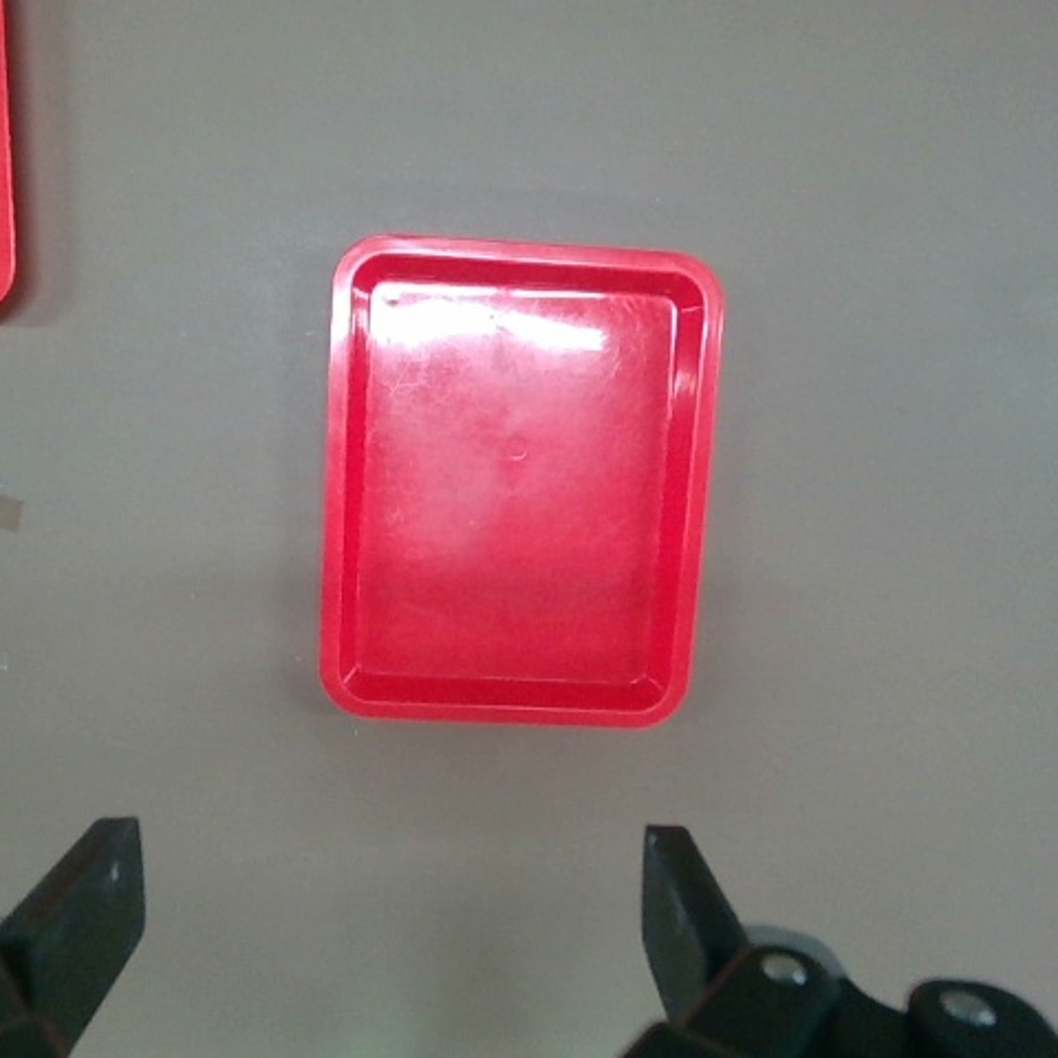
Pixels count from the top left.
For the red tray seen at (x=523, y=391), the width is 26.1 cm.
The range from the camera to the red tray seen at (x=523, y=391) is 60.6 cm.
